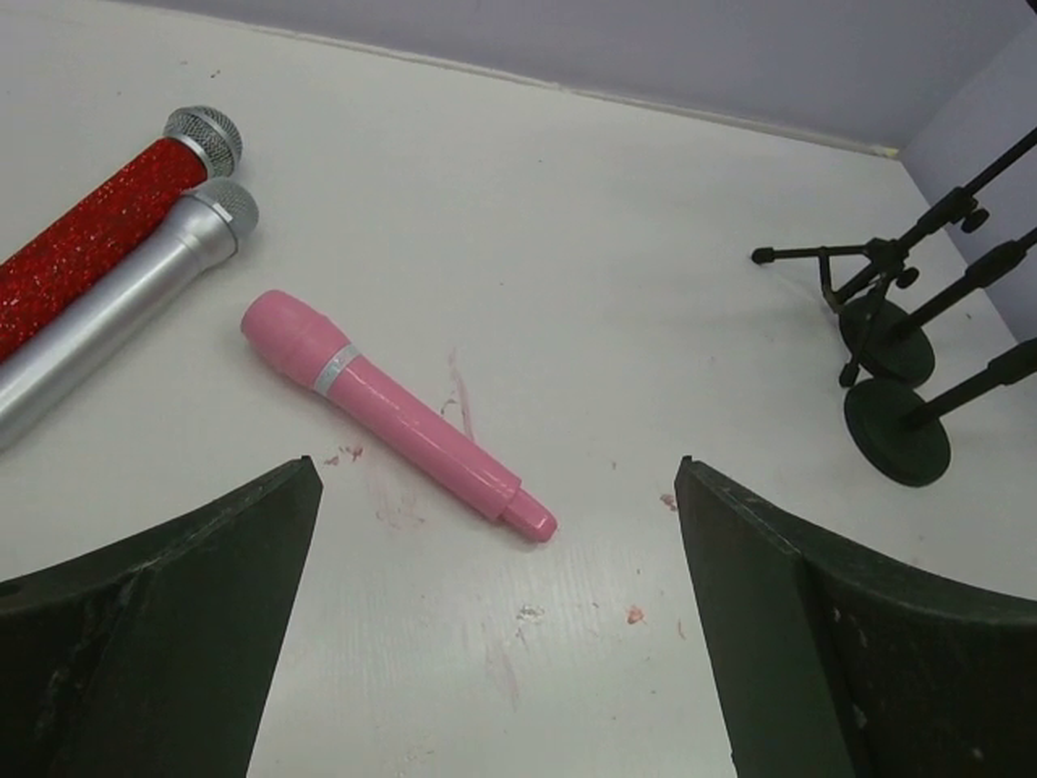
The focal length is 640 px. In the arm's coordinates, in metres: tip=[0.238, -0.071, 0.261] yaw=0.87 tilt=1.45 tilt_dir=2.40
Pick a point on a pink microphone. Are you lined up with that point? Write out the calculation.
Pink microphone: pixel (297, 339)
Where the gripper would land if lowered vertically: (360, 663)
Gap right in the picture ≈ -0.066 m
Gap up in the picture ≈ 0.172 m
Picture right, in the arm's axes = (cos(yaw), sin(yaw)) = (cos(0.87), sin(0.87)) = (0.645, 0.764)
Picture up, in the arm's axes = (-sin(yaw), cos(yaw)) = (-0.764, 0.645)
Move = gap right × picture right + gap up × picture up = -0.066 × (0.645, 0.764) + 0.172 × (-0.764, 0.645) = (-0.174, 0.061) m
Goal = tip + move = (0.238, -0.071) + (-0.174, 0.061) = (0.064, -0.010) m
Length of the move = √((-0.174)² + 0.061²) = 0.184 m
Lined up (within 0.02 m)? 0.184 ≥ 0.02, so no
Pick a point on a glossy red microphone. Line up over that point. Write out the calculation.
Glossy red microphone: pixel (109, 222)
Where the gripper would land if lowered vertically: (360, 663)
Gap right in the picture ≈ -0.188 m
Gap up in the picture ≈ 0.230 m
Picture right, in the arm's axes = (cos(yaw), sin(yaw)) = (cos(0.87), sin(0.87)) = (0.645, 0.764)
Picture up, in the arm's axes = (-sin(yaw), cos(yaw)) = (-0.764, 0.645)
Move = gap right × picture right + gap up × picture up = -0.188 × (0.645, 0.764) + 0.230 × (-0.764, 0.645) = (-0.297, 0.005) m
Goal = tip + move = (0.238, -0.071) + (-0.297, 0.005) = (-0.059, -0.066) m
Length of the move = √((-0.297)² + 0.005²) = 0.297 m
Lined up before moving (within 0.02 m)? 0.297 ≥ 0.02, so no
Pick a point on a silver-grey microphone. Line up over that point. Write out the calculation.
Silver-grey microphone: pixel (214, 218)
Where the gripper would land if lowered vertically: (360, 663)
Gap right in the picture ≈ -0.133 m
Gap up in the picture ≈ 0.250 m
Picture right, in the arm's axes = (cos(yaw), sin(yaw)) = (cos(0.87), sin(0.87)) = (0.645, 0.764)
Picture up, in the arm's axes = (-sin(yaw), cos(yaw)) = (-0.764, 0.645)
Move = gap right × picture right + gap up × picture up = -0.133 × (0.645, 0.764) + 0.250 × (-0.764, 0.645) = (-0.277, 0.060) m
Goal = tip + move = (0.238, -0.071) + (-0.277, 0.060) = (-0.039, -0.011) m
Length of the move = √((-0.277)² + 0.060²) = 0.283 m
Lined up before moving (within 0.02 m)? 0.283 ≥ 0.02, so no
